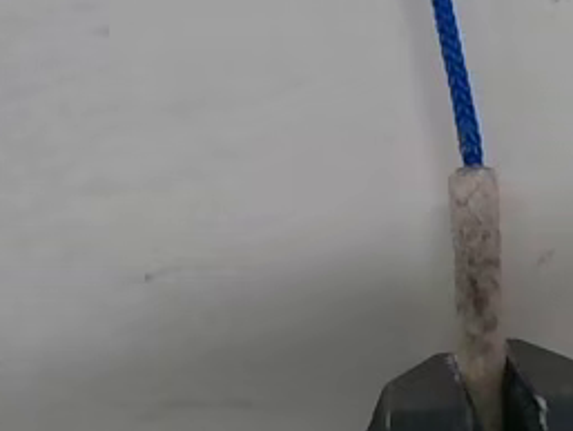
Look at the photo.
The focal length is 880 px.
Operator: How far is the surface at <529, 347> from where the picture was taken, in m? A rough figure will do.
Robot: 0.09
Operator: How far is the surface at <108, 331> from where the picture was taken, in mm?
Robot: 103
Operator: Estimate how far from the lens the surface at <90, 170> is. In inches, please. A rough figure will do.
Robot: 4
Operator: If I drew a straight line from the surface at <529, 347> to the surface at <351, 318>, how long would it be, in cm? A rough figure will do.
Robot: 2
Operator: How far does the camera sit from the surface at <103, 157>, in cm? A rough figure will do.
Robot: 10
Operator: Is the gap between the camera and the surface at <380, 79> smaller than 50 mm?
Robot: No.
